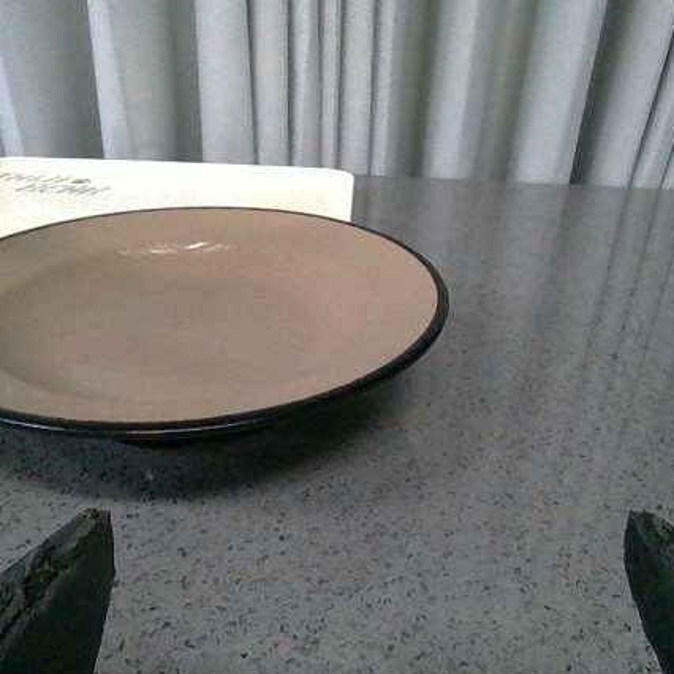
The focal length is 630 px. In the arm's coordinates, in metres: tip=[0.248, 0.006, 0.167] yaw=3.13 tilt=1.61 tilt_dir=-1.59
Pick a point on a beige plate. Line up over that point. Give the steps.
Beige plate: pixel (171, 323)
Going straight down, the gripper lands: below the image
Error right in the image: about -0.072 m
Error up in the image: about 0.201 m
Image right, in the arm's axes = (cos(yaw), sin(yaw)) = (cos(3.13), sin(3.13)) = (-1.000, 0.012)
Image up, in the arm's axes = (-sin(yaw), cos(yaw)) = (-0.012, -1.000)
Move = error right * image right + error up * image up = -0.072 * (-1.000, 0.012) + 0.201 * (-0.012, -1.000) = (0.070, -0.202) m
Goal = tip + move = (0.248, 0.006) + (0.070, -0.202) = (0.318, -0.196) m
Distance to move = sqrt(0.070^2 + (-0.202)^2) = 0.214 m
Lined up already (within 0.02 m)? 0.214 >= 0.02, so no
